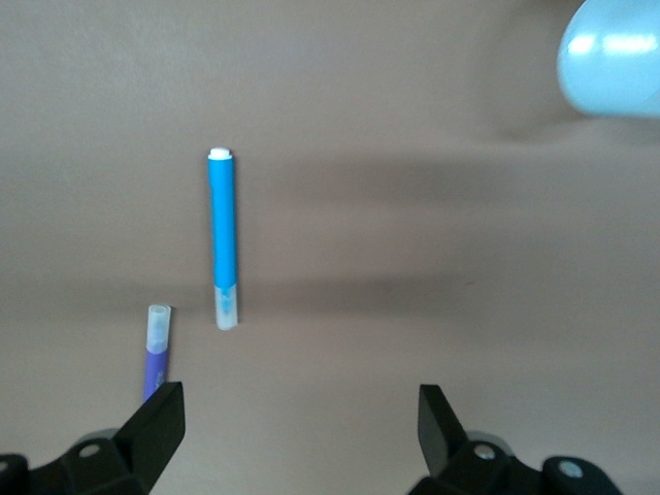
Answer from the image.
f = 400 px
Point 341,213 lies at roughly 29cm from the camera.
Measured from the camera, point 262,220 is 29cm away.
In the real scene, point 341,213 and point 360,442 are separated by 21cm, point to point.
